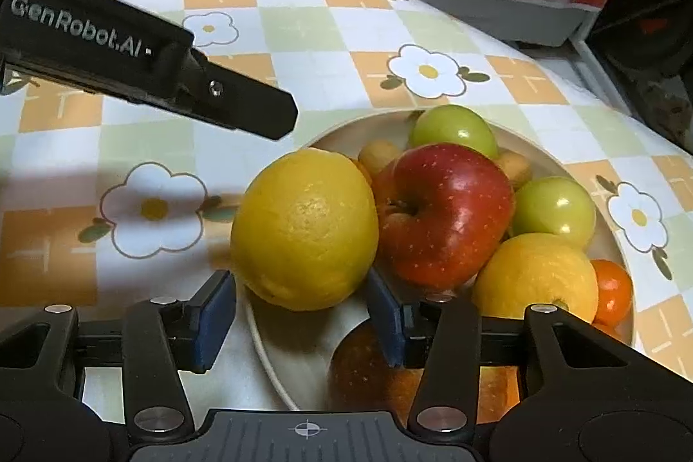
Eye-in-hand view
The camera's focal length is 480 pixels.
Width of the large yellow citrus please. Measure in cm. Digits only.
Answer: 5.2
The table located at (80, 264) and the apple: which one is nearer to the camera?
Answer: apple
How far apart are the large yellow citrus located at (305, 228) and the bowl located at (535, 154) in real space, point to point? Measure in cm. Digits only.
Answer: 16.3
